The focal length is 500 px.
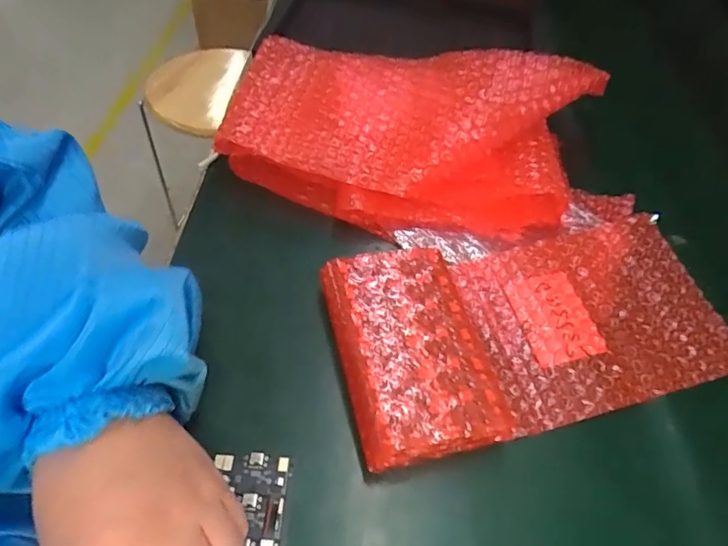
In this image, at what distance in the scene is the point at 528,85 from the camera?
40.7 cm

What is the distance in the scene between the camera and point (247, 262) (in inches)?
14.81

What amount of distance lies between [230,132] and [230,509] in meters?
0.285

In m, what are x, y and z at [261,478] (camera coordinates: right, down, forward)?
(-0.057, 0.116, 0.283)

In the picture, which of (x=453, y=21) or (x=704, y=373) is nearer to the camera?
(x=704, y=373)

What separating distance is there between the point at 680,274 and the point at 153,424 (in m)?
0.372

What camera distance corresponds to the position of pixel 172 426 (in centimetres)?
25.4

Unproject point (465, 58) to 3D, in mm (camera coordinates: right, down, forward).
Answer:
(84, -177, 419)

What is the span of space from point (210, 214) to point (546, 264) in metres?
0.265

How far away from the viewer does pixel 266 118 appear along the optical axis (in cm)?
43.4

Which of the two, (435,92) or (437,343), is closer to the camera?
(437,343)

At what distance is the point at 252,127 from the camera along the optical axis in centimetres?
42.0

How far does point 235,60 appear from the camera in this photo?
1151 mm

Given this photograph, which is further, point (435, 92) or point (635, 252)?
point (435, 92)

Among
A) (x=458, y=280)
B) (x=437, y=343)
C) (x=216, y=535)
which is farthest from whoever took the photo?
(x=458, y=280)

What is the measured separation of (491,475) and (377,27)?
57.3 centimetres

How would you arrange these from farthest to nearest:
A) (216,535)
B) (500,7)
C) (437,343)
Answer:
(500,7), (437,343), (216,535)

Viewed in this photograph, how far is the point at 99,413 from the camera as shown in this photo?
0.726ft

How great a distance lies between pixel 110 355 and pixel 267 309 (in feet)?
0.417

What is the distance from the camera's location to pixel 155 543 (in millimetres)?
211

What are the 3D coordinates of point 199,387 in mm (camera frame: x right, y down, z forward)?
(-90, 63, 281)

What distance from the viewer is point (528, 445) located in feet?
1.006

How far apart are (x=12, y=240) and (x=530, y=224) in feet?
1.133
